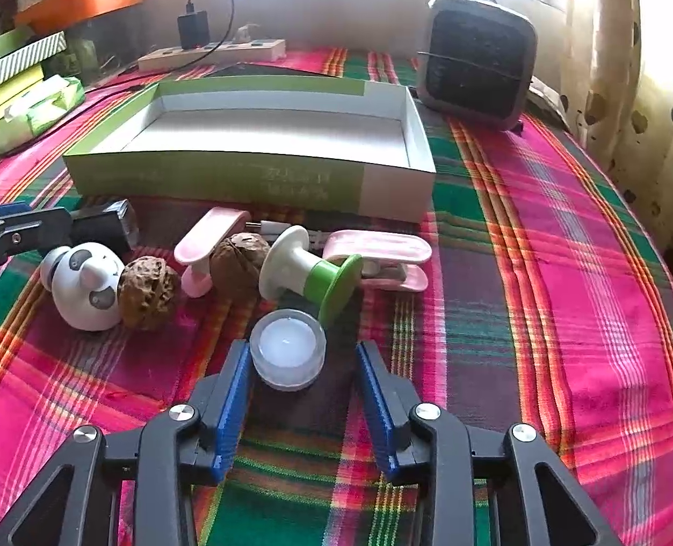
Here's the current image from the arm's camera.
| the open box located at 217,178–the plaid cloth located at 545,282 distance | 197 millimeters |
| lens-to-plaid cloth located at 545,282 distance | 166 millimeters |
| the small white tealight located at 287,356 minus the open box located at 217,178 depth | -60 millimeters |
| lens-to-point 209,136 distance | 240 millimeters |
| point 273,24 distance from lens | 490 millimeters |
